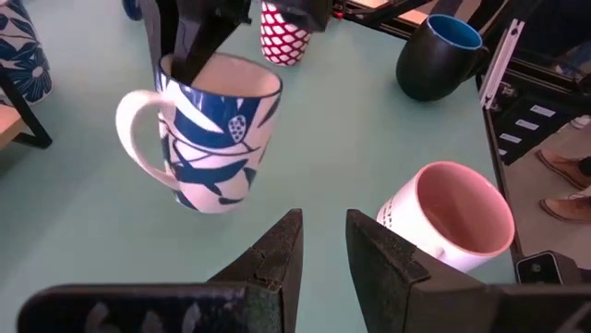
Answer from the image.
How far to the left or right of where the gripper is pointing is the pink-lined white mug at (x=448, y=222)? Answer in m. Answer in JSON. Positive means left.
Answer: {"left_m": -0.155}
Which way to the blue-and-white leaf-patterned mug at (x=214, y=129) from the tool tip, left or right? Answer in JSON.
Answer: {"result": "left"}
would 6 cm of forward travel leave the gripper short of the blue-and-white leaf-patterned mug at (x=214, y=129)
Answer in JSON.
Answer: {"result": true}
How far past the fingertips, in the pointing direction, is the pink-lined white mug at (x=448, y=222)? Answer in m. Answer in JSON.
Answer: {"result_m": 0.193}
